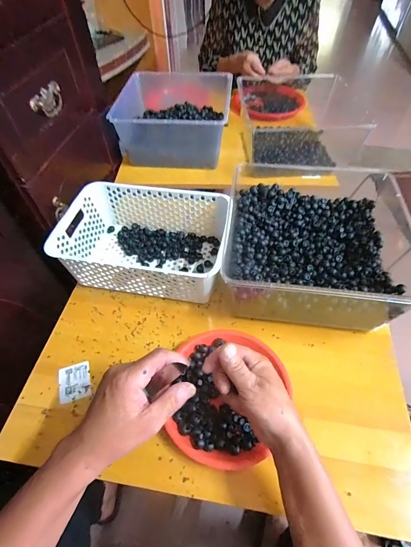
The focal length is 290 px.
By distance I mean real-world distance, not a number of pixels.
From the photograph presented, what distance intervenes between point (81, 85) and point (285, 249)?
56.2 centimetres

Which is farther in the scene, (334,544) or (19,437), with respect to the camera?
(19,437)

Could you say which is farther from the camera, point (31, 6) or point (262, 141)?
point (262, 141)

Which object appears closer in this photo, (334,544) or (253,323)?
(334,544)

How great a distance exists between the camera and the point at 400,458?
0.404 m

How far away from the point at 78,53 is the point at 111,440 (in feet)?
2.392

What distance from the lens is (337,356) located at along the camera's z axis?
497mm

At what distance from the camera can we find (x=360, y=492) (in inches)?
15.30

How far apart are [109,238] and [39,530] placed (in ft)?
1.660

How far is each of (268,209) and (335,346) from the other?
0.285 m

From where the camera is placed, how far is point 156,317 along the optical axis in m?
0.548

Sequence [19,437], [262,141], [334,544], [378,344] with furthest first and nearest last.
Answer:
[262,141] > [378,344] > [19,437] > [334,544]

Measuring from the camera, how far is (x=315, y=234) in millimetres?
596

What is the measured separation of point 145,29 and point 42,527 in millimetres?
1668

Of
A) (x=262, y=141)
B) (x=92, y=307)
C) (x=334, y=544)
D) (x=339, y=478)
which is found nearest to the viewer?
(x=334, y=544)

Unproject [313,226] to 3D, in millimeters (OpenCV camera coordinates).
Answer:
(220, -96, 597)

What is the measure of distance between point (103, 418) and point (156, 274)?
25.3 cm

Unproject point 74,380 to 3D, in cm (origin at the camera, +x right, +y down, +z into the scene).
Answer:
(-21.5, 17.5, 48.4)

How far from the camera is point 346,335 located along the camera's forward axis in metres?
0.514

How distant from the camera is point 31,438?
43.9 cm

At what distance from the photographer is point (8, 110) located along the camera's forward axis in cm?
46.3

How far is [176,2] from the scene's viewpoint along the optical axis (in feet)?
6.776

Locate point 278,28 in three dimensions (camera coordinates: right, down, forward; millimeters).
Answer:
(259, -875, 1049)
